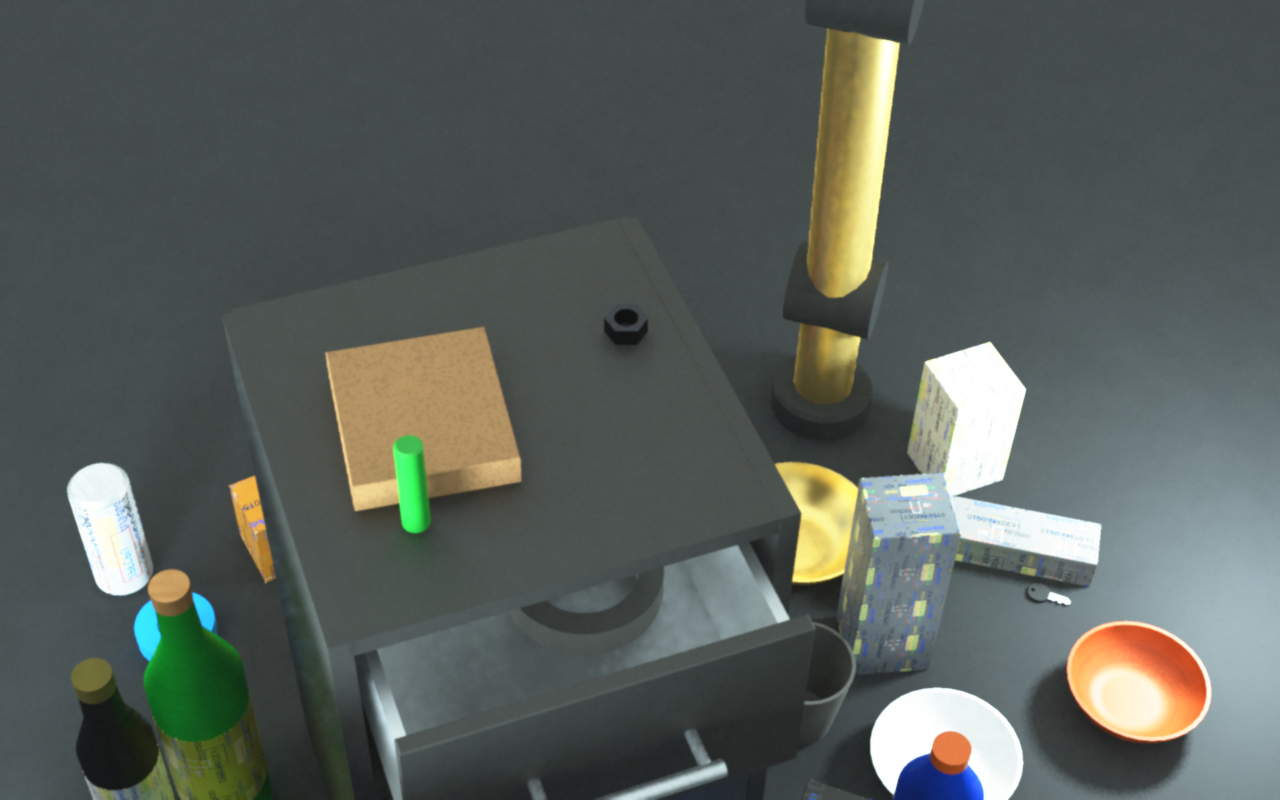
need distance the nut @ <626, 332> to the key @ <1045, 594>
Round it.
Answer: Approximately 2 feet.
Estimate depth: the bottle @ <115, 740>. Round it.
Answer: Maybe 5 feet.
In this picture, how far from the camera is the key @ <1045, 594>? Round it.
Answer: Roughly 6 feet from the viewpoint.
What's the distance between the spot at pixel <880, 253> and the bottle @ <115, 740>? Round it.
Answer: Roughly 3 feet.
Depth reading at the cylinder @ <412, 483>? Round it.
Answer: Depth: 4 feet.
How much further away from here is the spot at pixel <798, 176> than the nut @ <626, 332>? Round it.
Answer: Just about 3 feet.
